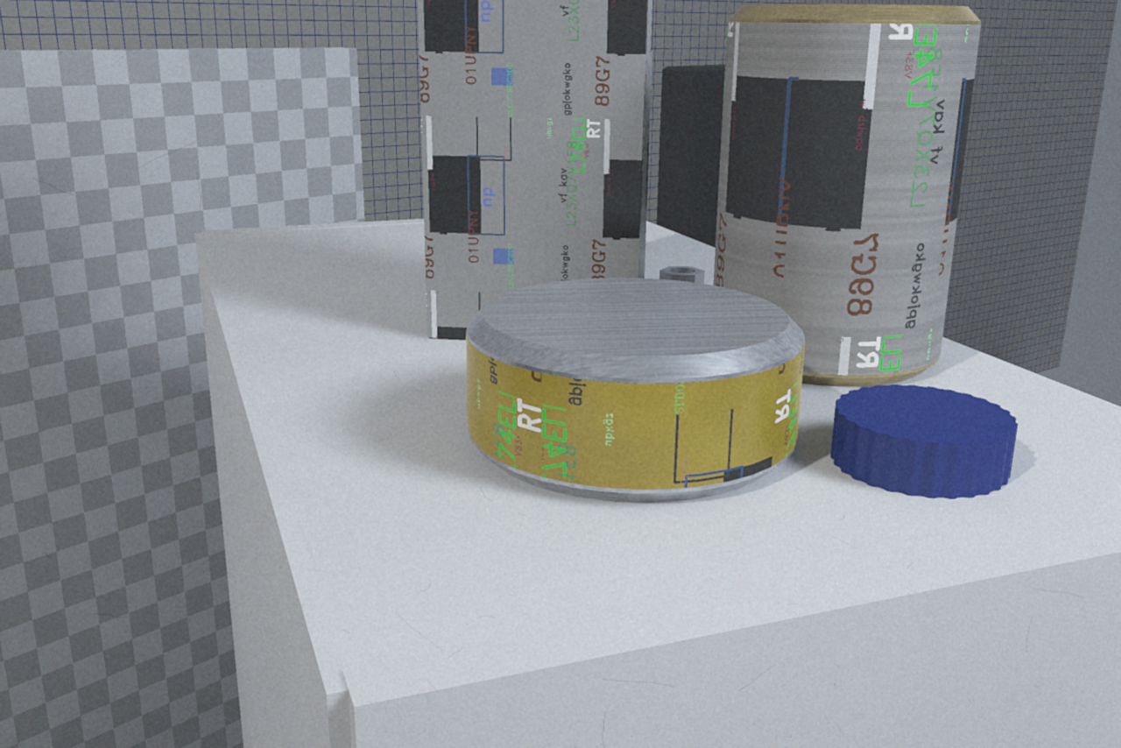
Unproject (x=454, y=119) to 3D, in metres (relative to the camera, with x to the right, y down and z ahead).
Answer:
(-0.034, -0.082, 0.350)

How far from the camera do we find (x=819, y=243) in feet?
1.029

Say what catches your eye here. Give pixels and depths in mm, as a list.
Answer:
- cap [923, 441]: 249 mm

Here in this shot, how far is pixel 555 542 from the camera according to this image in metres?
0.228

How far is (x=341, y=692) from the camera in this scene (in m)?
0.177

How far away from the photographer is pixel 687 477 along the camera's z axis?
0.797 feet

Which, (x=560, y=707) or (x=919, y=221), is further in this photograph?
(x=919, y=221)

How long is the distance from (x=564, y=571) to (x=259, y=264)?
31.6 cm

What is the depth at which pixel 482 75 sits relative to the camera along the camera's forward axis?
13.56 inches

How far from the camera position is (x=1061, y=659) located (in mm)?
229

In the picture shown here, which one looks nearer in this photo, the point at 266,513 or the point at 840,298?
the point at 266,513

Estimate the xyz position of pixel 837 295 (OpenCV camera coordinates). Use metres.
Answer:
(0.081, -0.023, 0.317)

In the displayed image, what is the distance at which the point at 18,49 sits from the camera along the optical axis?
7.261ft

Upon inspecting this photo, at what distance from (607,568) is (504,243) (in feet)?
0.549

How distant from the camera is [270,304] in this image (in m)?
0.418

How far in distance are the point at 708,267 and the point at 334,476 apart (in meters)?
0.270

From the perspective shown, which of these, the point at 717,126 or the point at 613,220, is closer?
the point at 613,220

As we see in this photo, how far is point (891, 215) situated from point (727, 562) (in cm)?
13.7
